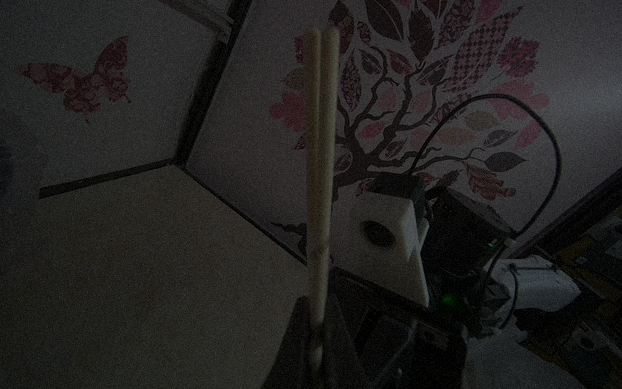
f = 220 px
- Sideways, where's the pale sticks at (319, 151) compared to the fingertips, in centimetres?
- 0.2 centimeters right
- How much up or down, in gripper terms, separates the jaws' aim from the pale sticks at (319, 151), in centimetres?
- 6.8 centimeters up
